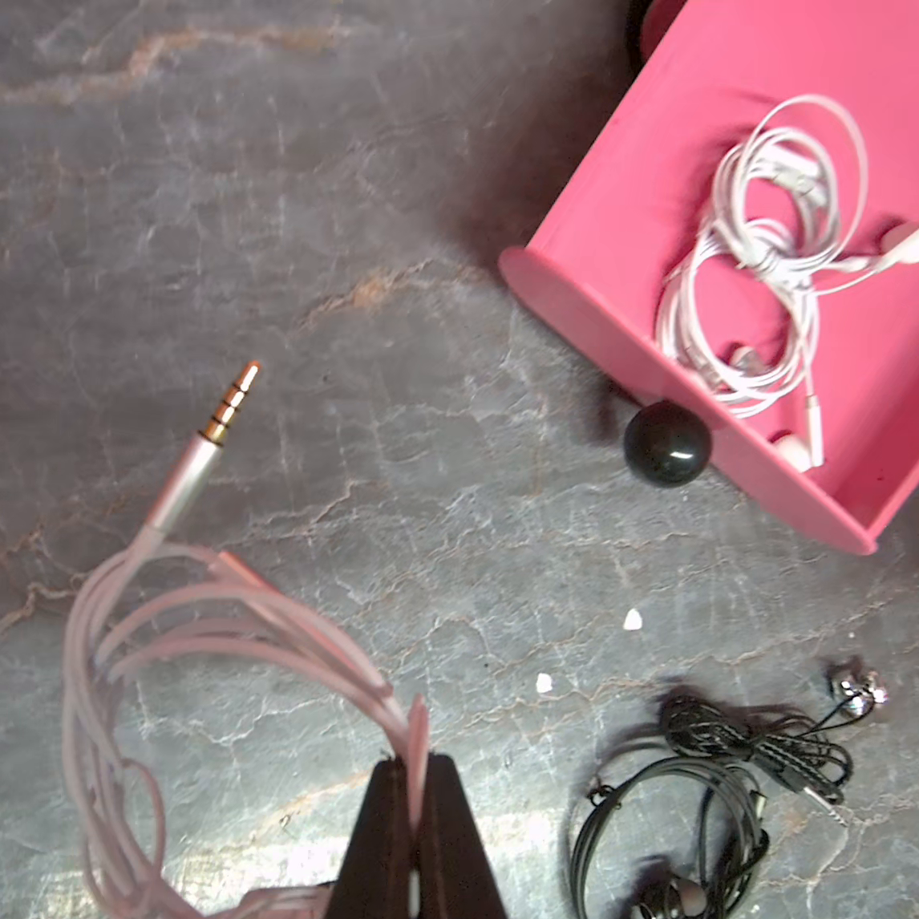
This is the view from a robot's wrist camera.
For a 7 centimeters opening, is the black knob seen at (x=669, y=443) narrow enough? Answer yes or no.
Yes
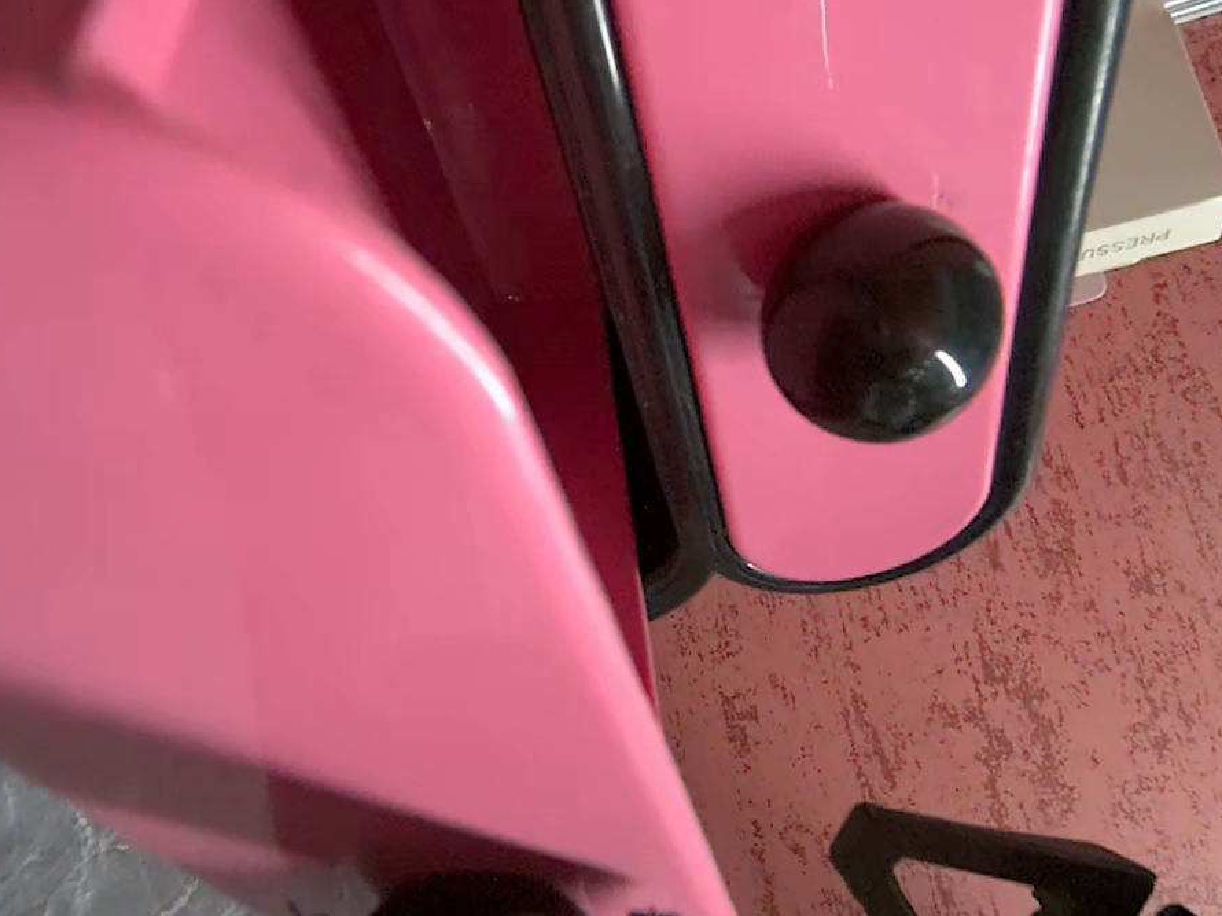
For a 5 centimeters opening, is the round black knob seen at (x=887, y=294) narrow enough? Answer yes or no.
Yes
